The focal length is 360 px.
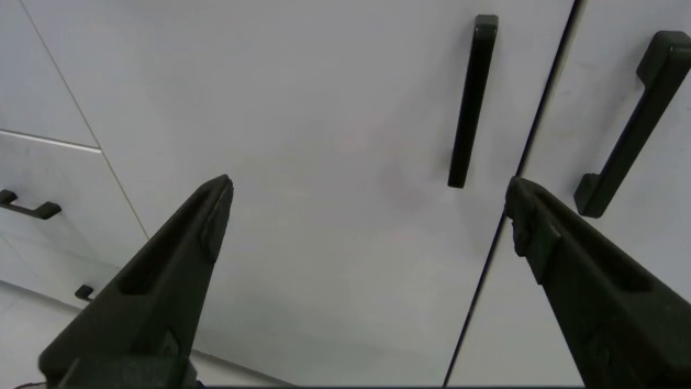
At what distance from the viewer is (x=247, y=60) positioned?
0.838 ft

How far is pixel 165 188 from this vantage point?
1.246 ft

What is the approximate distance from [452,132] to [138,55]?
9.75 inches

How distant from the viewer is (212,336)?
58.8 centimetres

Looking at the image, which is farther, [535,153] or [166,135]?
[166,135]

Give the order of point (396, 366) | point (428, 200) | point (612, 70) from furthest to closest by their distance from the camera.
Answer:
point (396, 366) > point (428, 200) > point (612, 70)

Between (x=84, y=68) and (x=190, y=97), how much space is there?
10.5 centimetres

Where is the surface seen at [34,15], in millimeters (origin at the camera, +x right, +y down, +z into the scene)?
(-252, -145, 289)

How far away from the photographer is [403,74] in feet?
0.741

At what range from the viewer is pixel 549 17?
18.1cm

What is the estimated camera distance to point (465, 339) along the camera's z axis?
36.3cm

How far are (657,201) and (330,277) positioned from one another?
0.277m

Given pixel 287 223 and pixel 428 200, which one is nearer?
pixel 428 200

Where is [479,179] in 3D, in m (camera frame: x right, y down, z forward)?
(0.093, -0.010, 0.251)

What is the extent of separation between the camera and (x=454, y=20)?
197mm

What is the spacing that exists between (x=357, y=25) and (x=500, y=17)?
8.0 cm

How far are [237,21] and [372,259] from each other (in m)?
0.226

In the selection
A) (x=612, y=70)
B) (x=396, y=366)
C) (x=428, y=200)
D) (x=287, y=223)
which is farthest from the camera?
(x=396, y=366)

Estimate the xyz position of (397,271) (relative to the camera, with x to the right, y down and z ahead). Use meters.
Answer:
(0.048, 0.073, 0.339)

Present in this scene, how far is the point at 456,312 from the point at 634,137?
0.222 m

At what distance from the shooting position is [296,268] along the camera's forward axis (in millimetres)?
392

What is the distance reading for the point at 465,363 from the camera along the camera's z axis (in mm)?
390

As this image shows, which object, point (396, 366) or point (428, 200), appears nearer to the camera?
point (428, 200)
